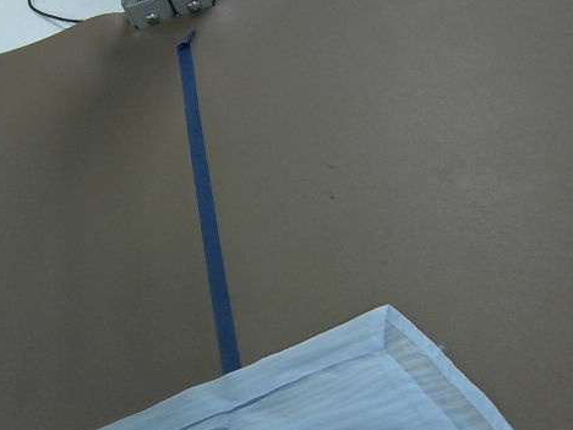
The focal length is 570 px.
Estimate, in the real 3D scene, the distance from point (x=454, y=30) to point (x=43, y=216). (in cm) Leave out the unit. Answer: 29.3
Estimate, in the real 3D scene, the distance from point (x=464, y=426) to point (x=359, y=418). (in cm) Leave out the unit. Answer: 4.6
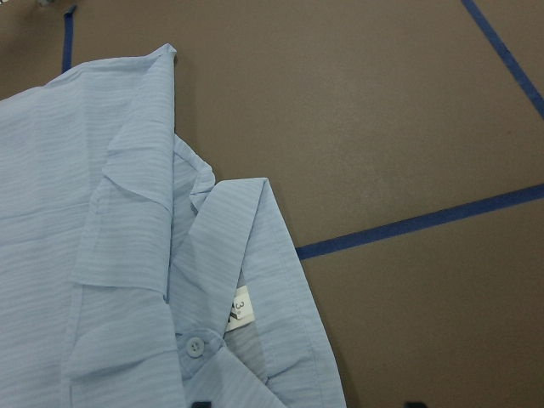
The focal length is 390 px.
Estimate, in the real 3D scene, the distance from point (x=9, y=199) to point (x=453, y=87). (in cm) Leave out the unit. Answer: 38.9
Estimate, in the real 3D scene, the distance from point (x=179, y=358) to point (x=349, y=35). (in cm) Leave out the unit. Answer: 31.4
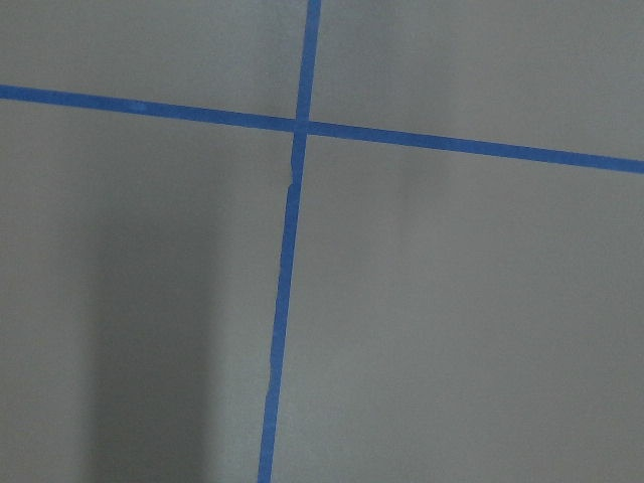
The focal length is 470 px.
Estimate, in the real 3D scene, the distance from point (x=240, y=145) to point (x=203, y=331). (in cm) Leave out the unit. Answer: 14.2
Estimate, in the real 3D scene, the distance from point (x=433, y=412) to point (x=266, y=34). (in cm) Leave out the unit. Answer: 31.5
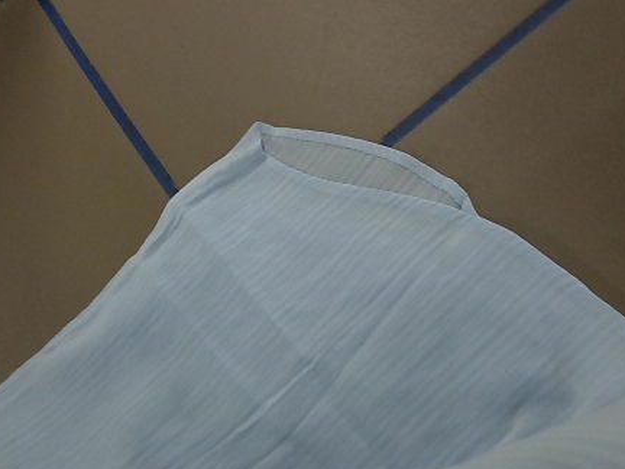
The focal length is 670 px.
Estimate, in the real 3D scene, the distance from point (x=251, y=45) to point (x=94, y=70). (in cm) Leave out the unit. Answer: 14.4
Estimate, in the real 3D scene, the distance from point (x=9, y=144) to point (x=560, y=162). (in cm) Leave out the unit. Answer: 43.9
